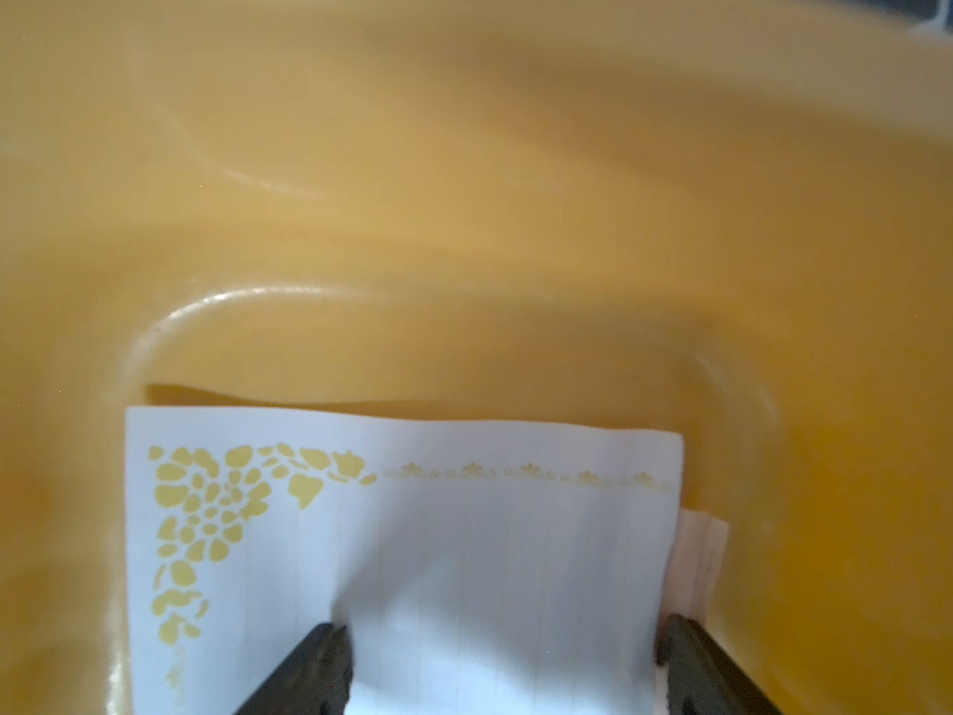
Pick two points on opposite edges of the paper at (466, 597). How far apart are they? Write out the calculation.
Actual span ≈ 9.9 cm
Edges: (128, 597), (659, 597)
Span in pixels = 659 − 128 = 531 px
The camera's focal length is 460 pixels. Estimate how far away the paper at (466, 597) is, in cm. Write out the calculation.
Distance = focal length × actual span / span in pixels = 460 × 9.9 / 531 = 8.6 cm
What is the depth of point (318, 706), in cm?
7.7
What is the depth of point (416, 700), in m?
0.092
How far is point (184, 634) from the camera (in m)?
0.087
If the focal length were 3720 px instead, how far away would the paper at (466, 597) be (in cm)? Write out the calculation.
Distance = focal length × actual span / span in pixels = 3720 × 9.9 / 531 = 69.4 cm
